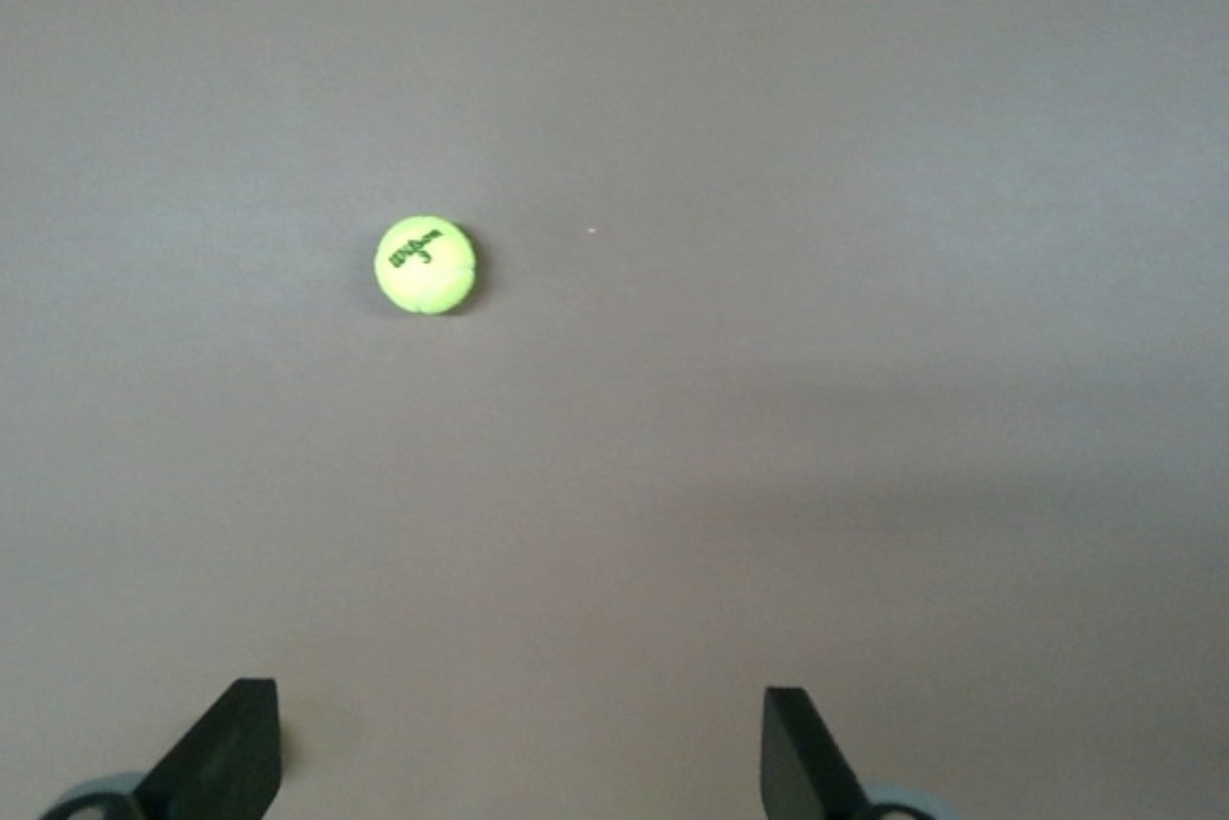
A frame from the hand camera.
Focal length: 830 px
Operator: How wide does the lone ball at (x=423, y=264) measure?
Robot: 72 mm.
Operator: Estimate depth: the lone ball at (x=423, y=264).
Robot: 563 mm.
